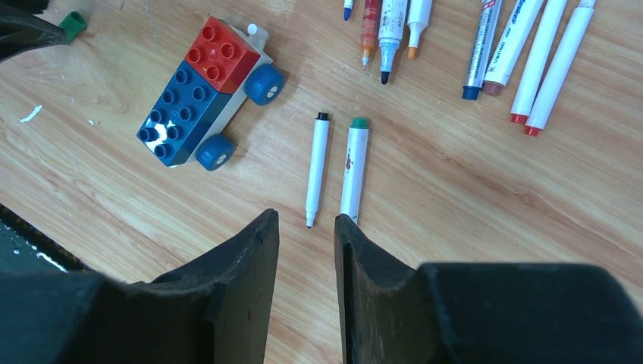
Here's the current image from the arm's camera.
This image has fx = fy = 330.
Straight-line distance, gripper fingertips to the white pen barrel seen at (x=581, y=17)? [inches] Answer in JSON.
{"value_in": 7.3}
